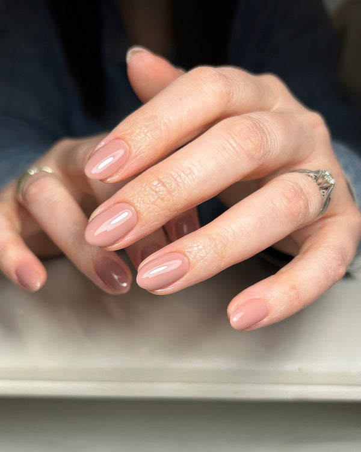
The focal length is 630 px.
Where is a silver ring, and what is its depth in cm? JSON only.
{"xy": [322, 184], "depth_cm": 18.7}
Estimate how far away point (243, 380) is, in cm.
17.4
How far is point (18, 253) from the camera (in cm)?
18.9
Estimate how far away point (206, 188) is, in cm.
17.0
